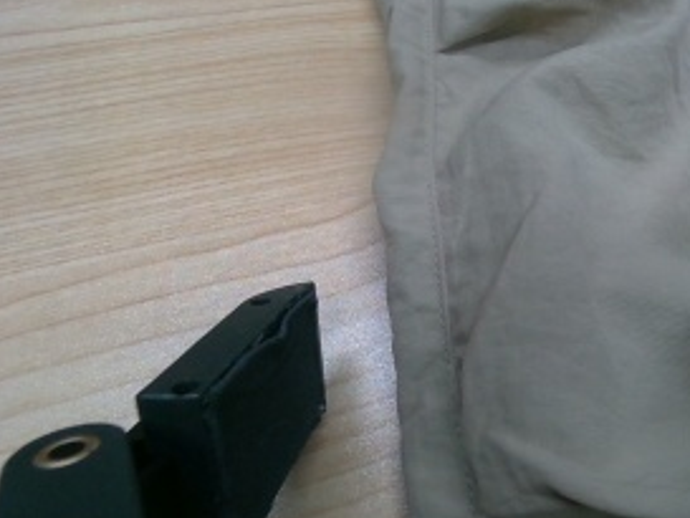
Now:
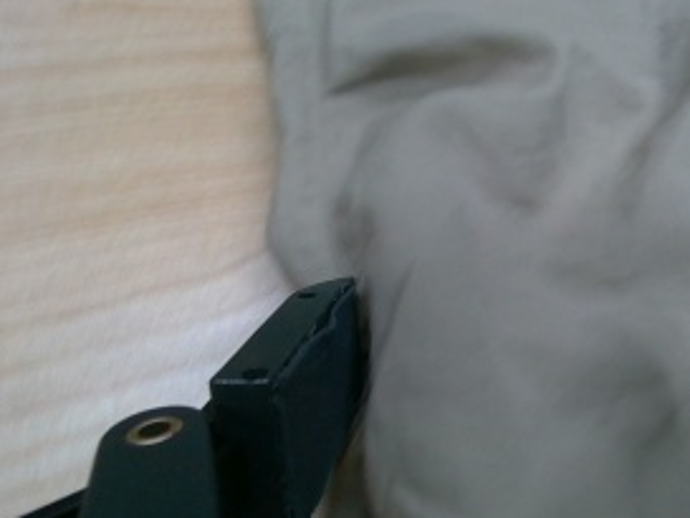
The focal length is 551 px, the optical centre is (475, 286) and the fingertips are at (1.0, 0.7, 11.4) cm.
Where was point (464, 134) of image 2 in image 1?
[575, 90]
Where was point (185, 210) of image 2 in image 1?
[306, 159]
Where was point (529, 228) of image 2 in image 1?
[639, 182]
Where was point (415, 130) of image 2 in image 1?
[526, 86]
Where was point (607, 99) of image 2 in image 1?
out of view
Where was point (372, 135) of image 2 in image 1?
[483, 92]
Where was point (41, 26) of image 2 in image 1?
[180, 0]
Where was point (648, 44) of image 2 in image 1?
out of view
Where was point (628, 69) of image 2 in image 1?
out of view
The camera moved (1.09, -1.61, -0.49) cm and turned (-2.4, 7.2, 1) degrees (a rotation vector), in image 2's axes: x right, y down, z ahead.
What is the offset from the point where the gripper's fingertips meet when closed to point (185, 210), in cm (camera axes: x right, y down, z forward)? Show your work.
Same point in image 1: (306, 159)
Lens distortion: small
Corrected for the turn = (306, 159) rotated by (2.4, -7.2, -1) degrees = (222, 131)
Shift in y = 131 - 210 = -79 px
Pixels from centre = 131 - 286 = -155 px
Depth = (focal length * move down - pixels from centre * move ahead) / shift = (551 * (-1.61) - (-155) * (-0.49)) / (-79) = (-887.11 - 75.95) / (-79) = -963.06 / (-79) = 12.2 cm
Right of the camera = (x - centre x) * depth / focal length = (185 - 475) * 12.2 / 551 = -6.4 cm
Down from the camera = (y - centre y) * depth / focal length = (210 - 286) * 12.2 / 551 = -1.7 cm
Offset = (right, down, depth) - fingertips = (-6.4, -1.7, 12.2) - (1.0, 0.7, 11.4) = (-7.4, -2.4, 0.8) cm
Would closing now pinch that exact spot? no
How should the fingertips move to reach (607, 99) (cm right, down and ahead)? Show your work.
Same point in image 1: out of view, so can't triangulate
Estimated depth: about 14.6 cm
Right of the camera = (x - centre x) * depth / focal length = (607 - 475) * 14.6 / 551 = 3.5 cm
Down from the camera = (y - centre y) * depth / focal length = (99 - 286) * 14.6 / 551 = -5.0 cm
Offset = (right, down, depth) - fingertips = (3.5, -5.0, 14.6) - (1.0, 0.7, 11.4) = (2.5, -5.7, 3.2) cm
Would closing now pinch that exact spot? no
